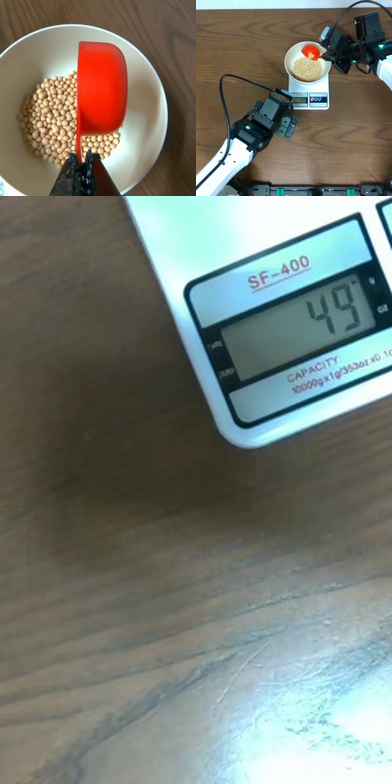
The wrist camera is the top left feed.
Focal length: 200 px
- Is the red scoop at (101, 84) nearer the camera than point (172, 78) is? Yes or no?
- yes
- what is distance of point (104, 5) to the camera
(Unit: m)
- 0.349 m
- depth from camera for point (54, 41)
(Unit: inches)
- 8.3 in
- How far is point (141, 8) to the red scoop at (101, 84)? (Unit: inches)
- 11.6 in
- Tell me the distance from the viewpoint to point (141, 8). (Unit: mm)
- 354 mm
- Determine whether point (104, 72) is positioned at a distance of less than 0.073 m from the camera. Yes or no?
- no
